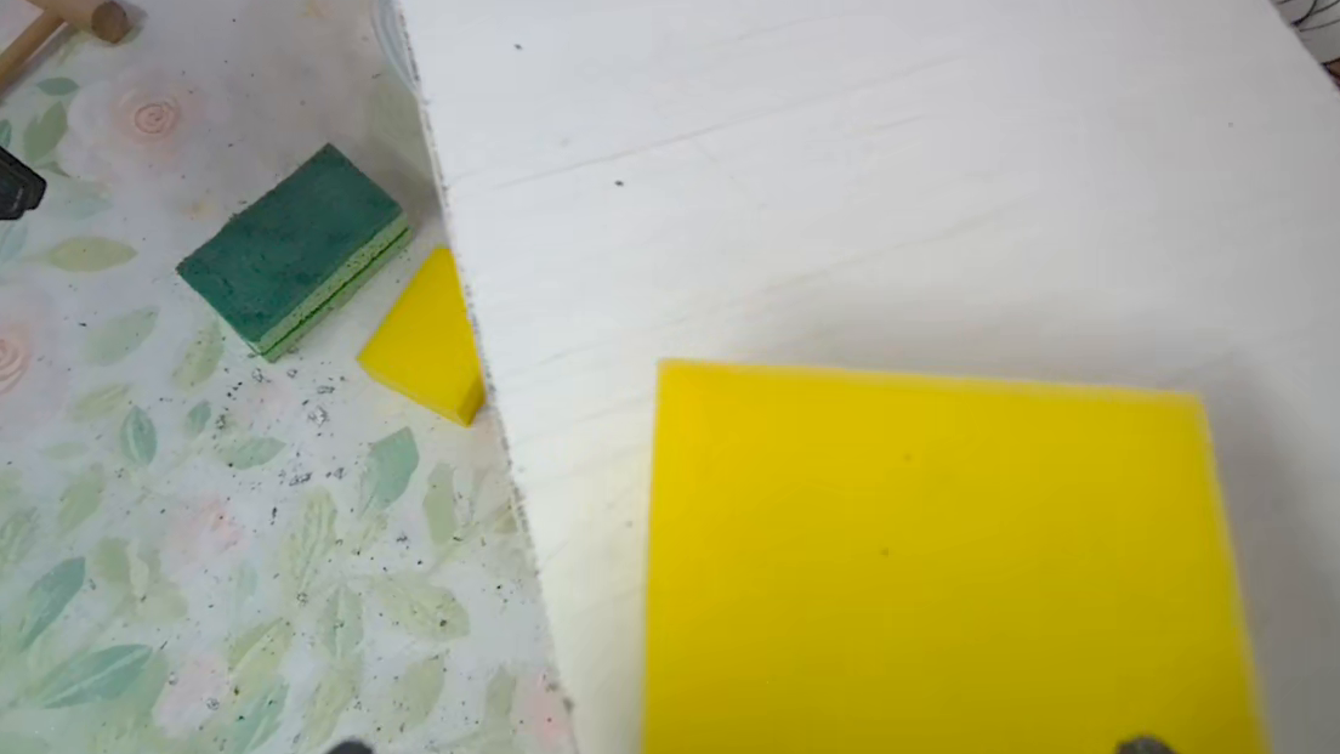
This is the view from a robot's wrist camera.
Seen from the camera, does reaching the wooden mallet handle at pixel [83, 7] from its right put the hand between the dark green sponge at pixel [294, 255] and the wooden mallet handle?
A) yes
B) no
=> A
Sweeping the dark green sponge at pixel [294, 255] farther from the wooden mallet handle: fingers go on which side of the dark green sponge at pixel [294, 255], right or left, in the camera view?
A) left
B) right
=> A
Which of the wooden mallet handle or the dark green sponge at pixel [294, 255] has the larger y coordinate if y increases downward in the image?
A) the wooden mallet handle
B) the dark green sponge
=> B
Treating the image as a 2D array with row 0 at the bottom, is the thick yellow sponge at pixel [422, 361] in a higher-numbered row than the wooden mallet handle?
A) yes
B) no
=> B
